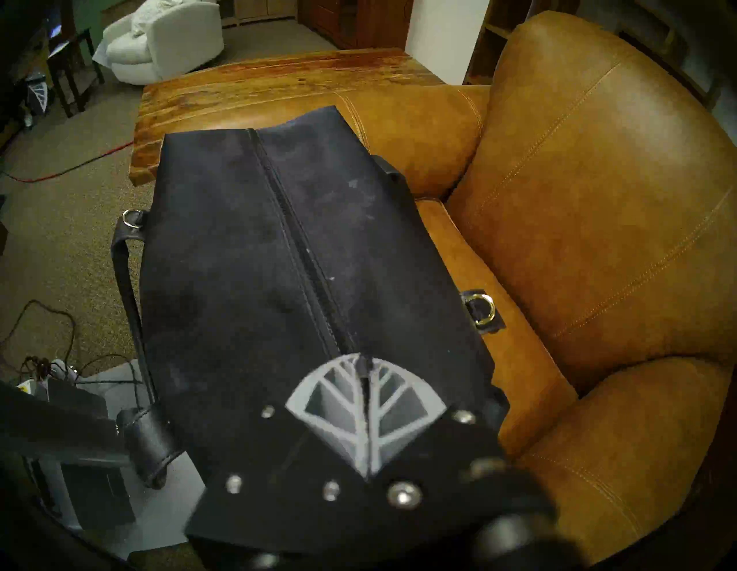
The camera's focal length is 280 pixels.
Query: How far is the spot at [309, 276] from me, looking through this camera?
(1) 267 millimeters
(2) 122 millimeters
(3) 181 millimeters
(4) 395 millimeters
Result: 3
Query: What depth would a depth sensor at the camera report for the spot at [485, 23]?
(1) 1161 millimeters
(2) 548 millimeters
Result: 1
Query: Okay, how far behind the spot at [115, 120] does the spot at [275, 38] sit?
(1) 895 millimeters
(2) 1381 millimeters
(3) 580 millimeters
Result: 1
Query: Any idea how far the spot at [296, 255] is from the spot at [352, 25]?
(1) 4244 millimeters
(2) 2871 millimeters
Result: 2
